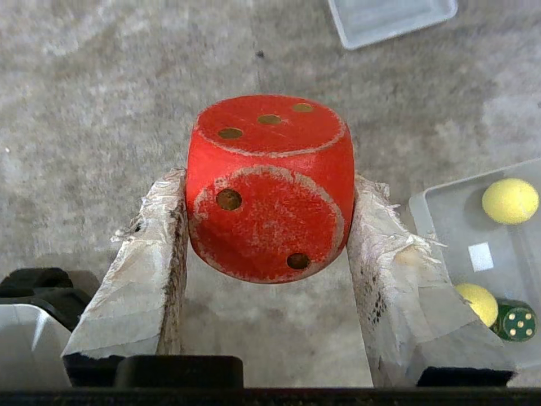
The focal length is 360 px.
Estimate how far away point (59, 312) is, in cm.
35.0
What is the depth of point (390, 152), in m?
0.569
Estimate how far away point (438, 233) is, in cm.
55.8
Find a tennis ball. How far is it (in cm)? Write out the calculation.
Position in the image: (510, 201)
Edge pixels: (510, 178), (510, 224)
Apparent size = 224 - 178 = 46 px
Actual size ≈ 6.6 cm
Distance from the camera = focal length · actual size / apparent size = 360 · 6.6 / 46 = 51.7 cm
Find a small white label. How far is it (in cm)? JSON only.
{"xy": [479, 254], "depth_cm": 55.5}
